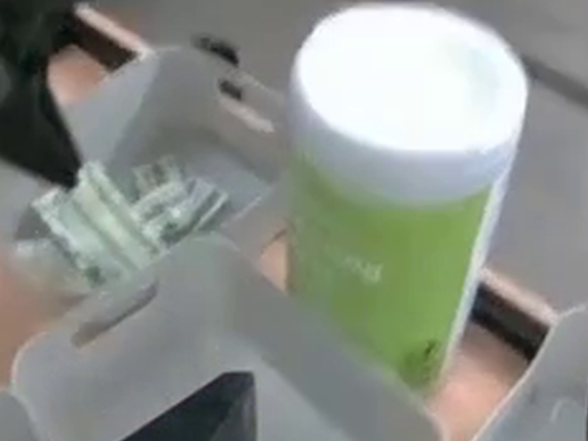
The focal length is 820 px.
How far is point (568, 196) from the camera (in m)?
1.811
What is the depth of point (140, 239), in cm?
53.9
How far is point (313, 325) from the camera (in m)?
0.444
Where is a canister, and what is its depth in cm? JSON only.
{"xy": [401, 186], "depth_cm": 34.4}
